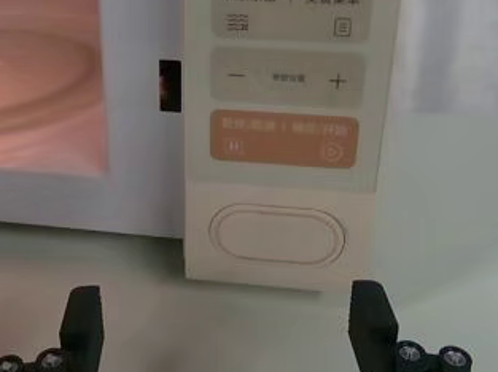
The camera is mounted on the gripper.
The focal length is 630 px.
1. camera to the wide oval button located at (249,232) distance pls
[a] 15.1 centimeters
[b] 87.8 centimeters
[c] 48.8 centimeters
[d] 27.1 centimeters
[d] 27.1 centimeters
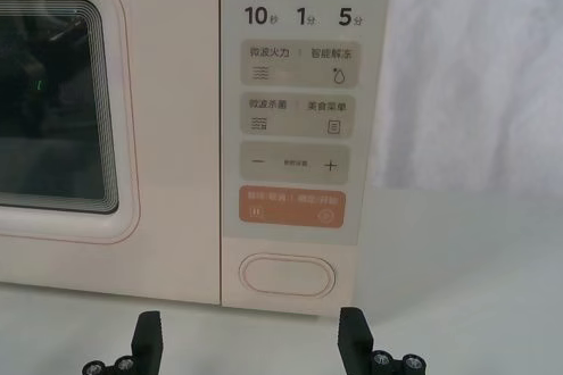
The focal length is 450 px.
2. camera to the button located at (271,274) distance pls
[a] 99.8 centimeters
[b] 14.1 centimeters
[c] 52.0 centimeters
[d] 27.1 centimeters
[d] 27.1 centimeters
